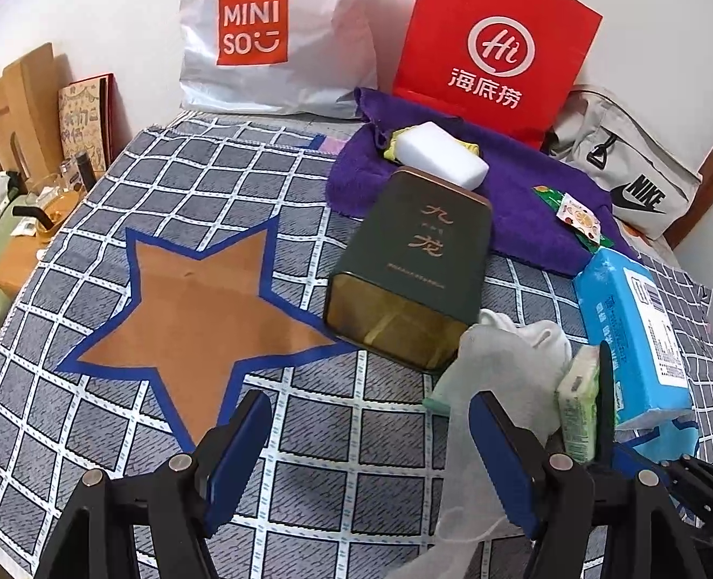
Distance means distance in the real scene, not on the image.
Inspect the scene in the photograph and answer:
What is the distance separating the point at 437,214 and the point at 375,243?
52mm

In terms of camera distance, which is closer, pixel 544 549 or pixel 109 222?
pixel 544 549

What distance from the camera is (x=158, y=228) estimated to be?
0.228 meters

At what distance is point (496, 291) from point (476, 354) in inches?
5.01

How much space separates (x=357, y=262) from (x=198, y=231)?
145 millimetres

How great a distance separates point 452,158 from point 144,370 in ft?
0.965

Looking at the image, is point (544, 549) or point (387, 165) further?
point (387, 165)

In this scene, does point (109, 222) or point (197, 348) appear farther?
point (109, 222)

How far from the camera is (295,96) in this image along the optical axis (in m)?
0.329

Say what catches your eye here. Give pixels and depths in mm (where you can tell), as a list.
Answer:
- Miniso bag (268, 27)
- purple towel (532, 210): 340 mm
- white sponge (441, 157): 277 mm
- dark green tin (419, 264): 170 mm
- red paper bag (495, 38): 289 mm
- brown star mat (198, 313): 195 mm

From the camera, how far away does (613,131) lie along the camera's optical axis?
0.336 metres

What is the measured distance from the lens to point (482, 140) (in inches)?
15.36

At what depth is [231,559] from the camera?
4.56 inches

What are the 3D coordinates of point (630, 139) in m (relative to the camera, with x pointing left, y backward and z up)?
(-0.404, -0.330, 0.235)

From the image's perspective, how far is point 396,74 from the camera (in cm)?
36.2

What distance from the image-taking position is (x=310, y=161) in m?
0.313

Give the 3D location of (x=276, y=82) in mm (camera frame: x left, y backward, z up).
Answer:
(90, -308, 231)

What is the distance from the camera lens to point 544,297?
26.4 centimetres
